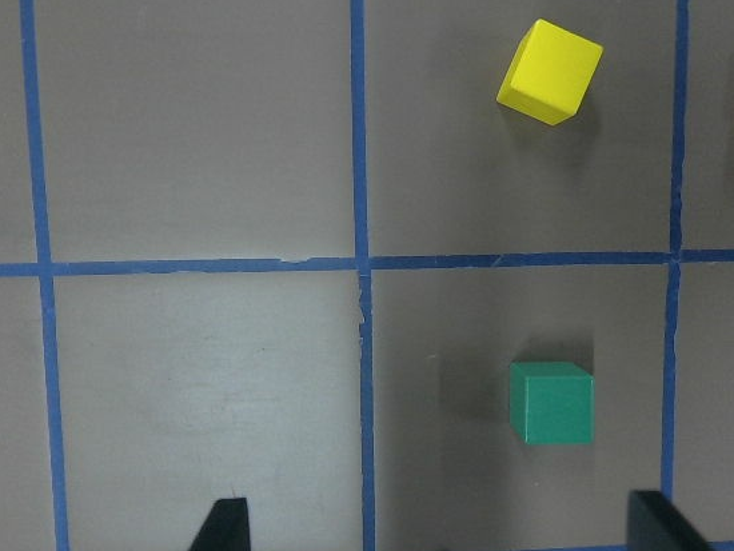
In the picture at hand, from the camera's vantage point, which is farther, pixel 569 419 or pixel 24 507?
pixel 24 507

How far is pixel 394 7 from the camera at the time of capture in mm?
458

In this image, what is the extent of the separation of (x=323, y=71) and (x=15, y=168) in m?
0.239

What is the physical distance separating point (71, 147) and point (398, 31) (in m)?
0.256

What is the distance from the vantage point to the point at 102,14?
45.7cm

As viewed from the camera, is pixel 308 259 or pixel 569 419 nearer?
pixel 569 419

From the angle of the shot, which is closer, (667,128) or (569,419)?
(569,419)

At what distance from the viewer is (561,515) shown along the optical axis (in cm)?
48.8

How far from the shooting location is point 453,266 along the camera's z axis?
47.3cm

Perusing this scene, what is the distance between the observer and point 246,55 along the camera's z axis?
460 mm

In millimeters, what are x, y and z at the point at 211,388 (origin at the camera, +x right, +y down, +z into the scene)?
(-120, 87, 479)

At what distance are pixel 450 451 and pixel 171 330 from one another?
23.6 centimetres

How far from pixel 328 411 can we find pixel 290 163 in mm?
192

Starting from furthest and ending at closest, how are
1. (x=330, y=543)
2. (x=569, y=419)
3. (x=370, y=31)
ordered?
1. (x=330, y=543)
2. (x=370, y=31)
3. (x=569, y=419)

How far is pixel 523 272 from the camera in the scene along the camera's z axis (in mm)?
473

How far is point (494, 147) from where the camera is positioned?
1.528 ft

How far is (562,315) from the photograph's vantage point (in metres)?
0.476

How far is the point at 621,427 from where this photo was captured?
483 mm

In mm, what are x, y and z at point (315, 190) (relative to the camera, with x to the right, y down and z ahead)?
(-39, -64, 468)

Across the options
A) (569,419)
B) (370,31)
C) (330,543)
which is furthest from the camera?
(330,543)

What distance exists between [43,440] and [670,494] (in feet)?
1.626

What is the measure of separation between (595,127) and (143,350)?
383mm

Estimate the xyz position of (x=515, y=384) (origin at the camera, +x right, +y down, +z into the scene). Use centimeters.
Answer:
(11.2, 8.2, 46.1)
